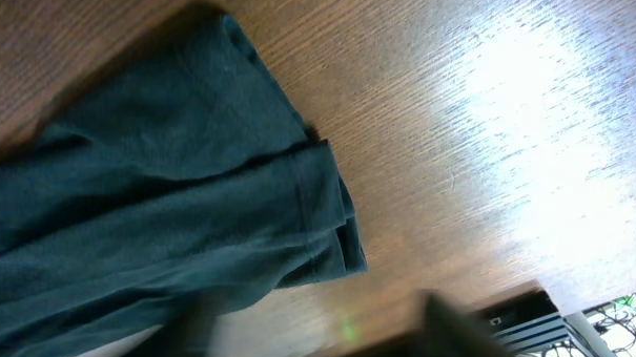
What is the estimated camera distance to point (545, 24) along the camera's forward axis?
158 mm

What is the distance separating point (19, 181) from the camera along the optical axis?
0.187m

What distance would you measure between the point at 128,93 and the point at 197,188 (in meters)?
0.059

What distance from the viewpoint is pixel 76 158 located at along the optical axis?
18.1cm

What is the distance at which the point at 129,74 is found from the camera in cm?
15.6

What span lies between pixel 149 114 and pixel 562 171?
0.244m

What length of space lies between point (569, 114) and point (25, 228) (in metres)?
0.325

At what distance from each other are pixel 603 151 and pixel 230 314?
29.3cm

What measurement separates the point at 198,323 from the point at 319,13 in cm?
13.0

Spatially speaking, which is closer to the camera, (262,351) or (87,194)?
(87,194)

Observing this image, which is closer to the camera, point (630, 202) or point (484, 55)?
point (484, 55)

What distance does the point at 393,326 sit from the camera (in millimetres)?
317

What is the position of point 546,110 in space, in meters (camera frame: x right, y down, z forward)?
(0.126, -0.037, 0.187)

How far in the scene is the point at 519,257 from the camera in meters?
0.267

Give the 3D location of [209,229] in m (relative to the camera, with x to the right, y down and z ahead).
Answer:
(-0.064, 0.030, 0.201)

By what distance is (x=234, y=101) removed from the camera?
16.1cm

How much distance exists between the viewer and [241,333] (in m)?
0.307

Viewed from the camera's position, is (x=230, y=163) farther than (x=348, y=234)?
No

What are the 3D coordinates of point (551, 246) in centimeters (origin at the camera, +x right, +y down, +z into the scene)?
(18.1, 5.2, 26.1)

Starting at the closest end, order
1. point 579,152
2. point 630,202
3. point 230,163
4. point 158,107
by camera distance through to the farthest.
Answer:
point 158,107 < point 230,163 < point 579,152 < point 630,202

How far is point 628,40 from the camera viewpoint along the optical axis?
0.166m

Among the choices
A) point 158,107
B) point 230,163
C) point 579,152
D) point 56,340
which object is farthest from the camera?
point 56,340

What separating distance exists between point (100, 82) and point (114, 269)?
0.120 metres
